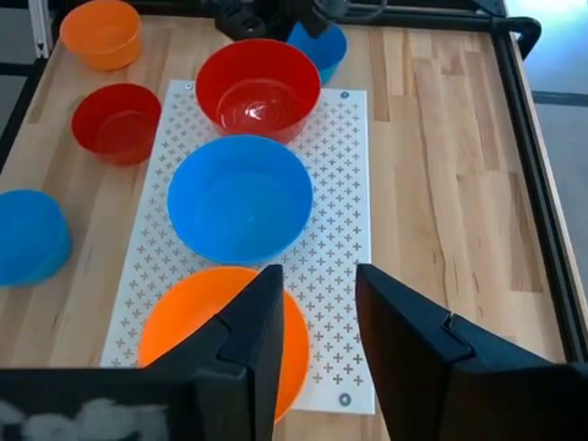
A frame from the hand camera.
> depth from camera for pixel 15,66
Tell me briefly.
By my estimate, pixel 15,66 is 68.3 inches from the camera.
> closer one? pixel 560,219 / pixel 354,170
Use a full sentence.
From the camera's viewpoint, the closer of pixel 560,219 and pixel 354,170 is pixel 354,170.
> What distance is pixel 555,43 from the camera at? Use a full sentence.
From the viewpoint of this photo, pixel 555,43 is 73.3 inches away.
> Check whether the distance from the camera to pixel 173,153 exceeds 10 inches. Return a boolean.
True
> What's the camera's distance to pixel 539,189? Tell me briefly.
Pixel 539,189 is at a depth of 21.0 inches.
